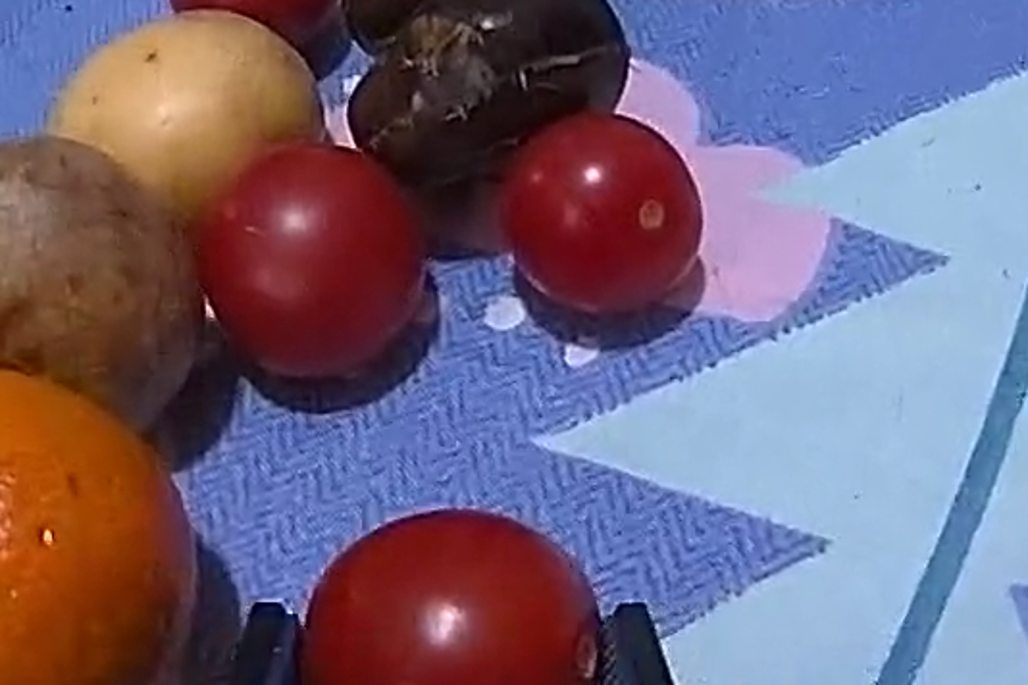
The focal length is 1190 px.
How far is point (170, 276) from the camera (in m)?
0.145
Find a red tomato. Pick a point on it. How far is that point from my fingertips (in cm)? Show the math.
Where the fingertips would meet: pixel (465, 667), depth ≈ 12.9 cm
Red tomato: pixel (453, 651), depth ≈ 11.0 cm
Forward = object depth - fingertip depth = 11.0 - 12.9 = -1.9 cm
Right of the fingertips ≈ -0.1 cm
Down from the fingertips ≈ -0.7 cm
Straight-line distance = sqrt(forward^2 + right^2 + down^2) = sqrt((-1.9)^2 + (-0.1)^2 + (-0.7)^2) = 2.0 cm
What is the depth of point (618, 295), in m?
0.154
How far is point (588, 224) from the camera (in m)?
0.151
